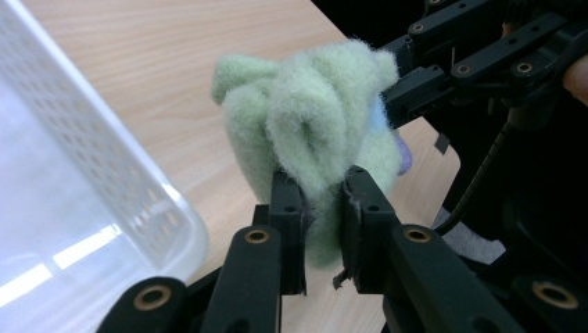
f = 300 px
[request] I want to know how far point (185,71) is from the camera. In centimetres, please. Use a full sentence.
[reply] Seen from the camera, point (185,71) lies at a depth of 29.6 centimetres.
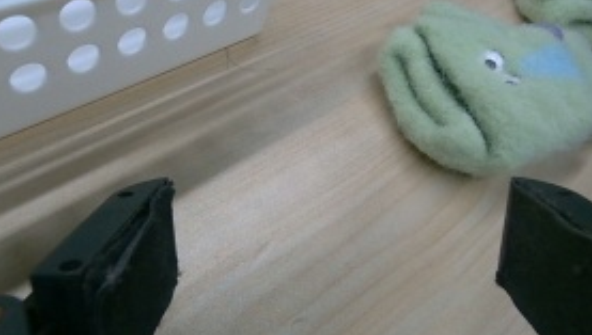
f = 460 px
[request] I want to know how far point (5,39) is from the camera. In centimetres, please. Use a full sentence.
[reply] Seen from the camera, point (5,39) lies at a depth of 10.7 centimetres.
